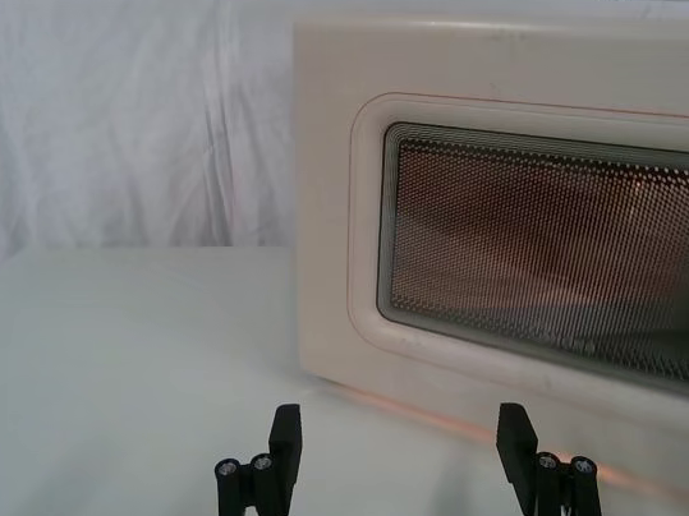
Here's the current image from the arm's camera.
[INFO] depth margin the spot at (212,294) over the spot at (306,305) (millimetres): 182
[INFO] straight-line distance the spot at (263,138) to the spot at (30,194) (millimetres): 311
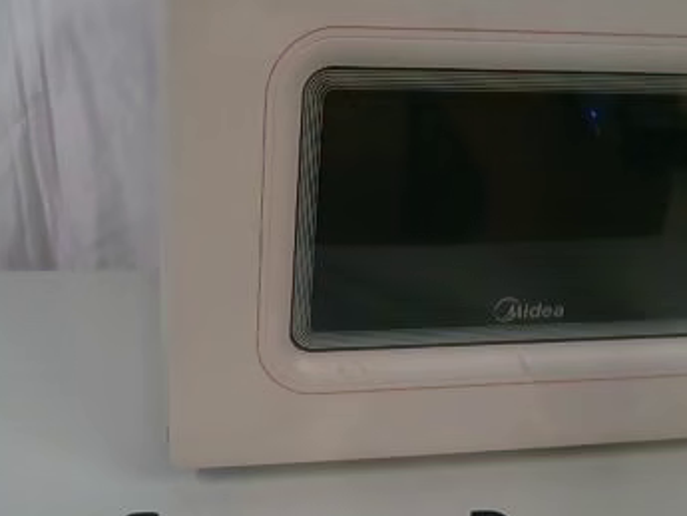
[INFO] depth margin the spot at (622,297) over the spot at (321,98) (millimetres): 78
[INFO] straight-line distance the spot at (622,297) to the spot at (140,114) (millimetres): 431
